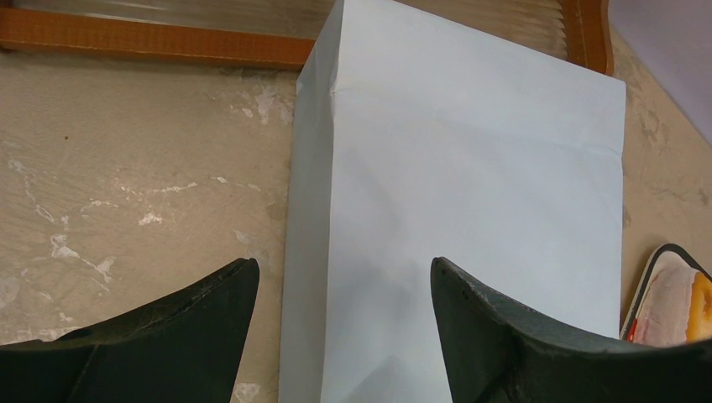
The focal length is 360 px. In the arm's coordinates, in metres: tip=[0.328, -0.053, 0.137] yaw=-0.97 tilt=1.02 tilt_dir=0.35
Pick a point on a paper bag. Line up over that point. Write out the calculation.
Paper bag: pixel (458, 130)
Where the gripper would land: (329, 262)
Error right in the image ~ 0.067 m
Error up in the image ~ 0.069 m
Image right, in the arm's axes = (cos(yaw), sin(yaw)) = (cos(-0.97), sin(-0.97)) = (0.565, -0.825)
Image up, in the arm's axes = (-sin(yaw), cos(yaw)) = (0.825, 0.565)
Move = error right * image right + error up * image up = 0.067 * (0.565, -0.825) + 0.069 * (0.825, 0.565) = (0.095, -0.016) m
Target = tip + move = (0.328, -0.053) + (0.095, -0.016) = (0.423, -0.069) m
Distance to move = sqrt(0.095**2 + (-0.016)**2) = 0.096 m
Lined up already (within 0.02 m)? 0.096 >= 0.02, so no
